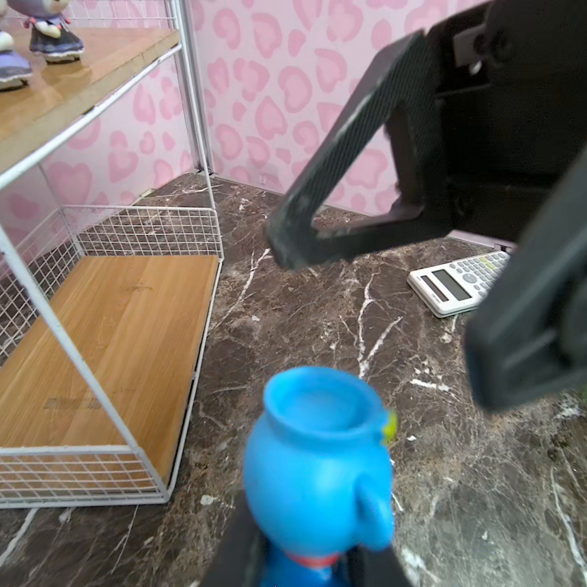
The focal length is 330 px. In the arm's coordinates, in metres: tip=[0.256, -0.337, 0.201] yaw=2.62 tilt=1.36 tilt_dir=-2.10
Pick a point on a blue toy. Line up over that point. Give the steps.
Blue toy: pixel (317, 458)
Spot straight below the gripper: (306, 477)
Error right in the picture ≈ 0.000 m
Error up in the picture ≈ -0.015 m (measured parallel to the ground, though from here the point appears above the landing spot)
Picture right, in the arm's axes = (cos(yaw), sin(yaw)) = (cos(2.62), sin(2.62)) = (-0.867, 0.498)
Picture up, in the arm's axes = (-sin(yaw), cos(yaw)) = (-0.498, -0.867)
Move = error right × picture right + error up × picture up = 0.000 × (-0.867, 0.498) + (-0.015) × (-0.498, -0.867) = (0.007, 0.013) m
New position = tip + move = (0.256, -0.337) + (0.007, 0.013) = (0.263, -0.324) m
Distance to move = √(0.007² + 0.013²) = 0.015 m
Already lined up (within 0.02 m)? 0.015 < 0.02, so yes
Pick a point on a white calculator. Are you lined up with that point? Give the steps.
White calculator: pixel (457, 282)
Spot straight below the gripper: (306, 477)
Error right in the picture ≈ 0.211 m
Error up in the picture ≈ 0.311 m
Picture right, in the arm's axes = (cos(yaw), sin(yaw)) = (cos(2.62), sin(2.62)) = (-0.867, 0.498)
Picture up, in the arm's axes = (-sin(yaw), cos(yaw)) = (-0.498, -0.867)
Move = error right × picture right + error up × picture up = 0.211 × (-0.867, 0.498) + 0.311 × (-0.498, -0.867) = (-0.338, -0.165) m
New position = tip + move = (0.256, -0.337) + (-0.338, -0.165) = (-0.082, -0.502) m
Distance to move = √((-0.338)² + (-0.165)²) = 0.376 m
Lined up (within 0.02 m)? 0.376 ≥ 0.02, so no
